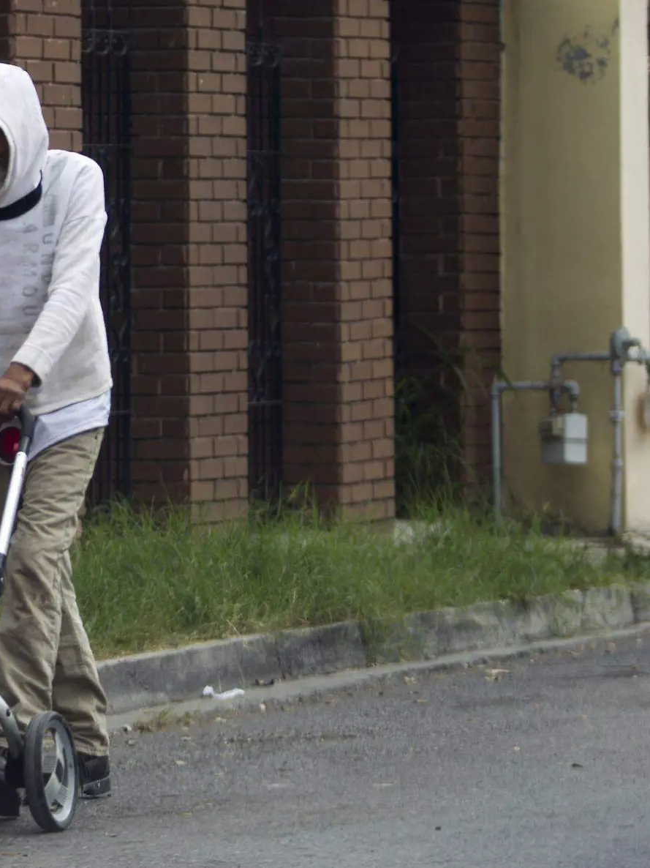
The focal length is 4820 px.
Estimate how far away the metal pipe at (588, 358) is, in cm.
2460.9
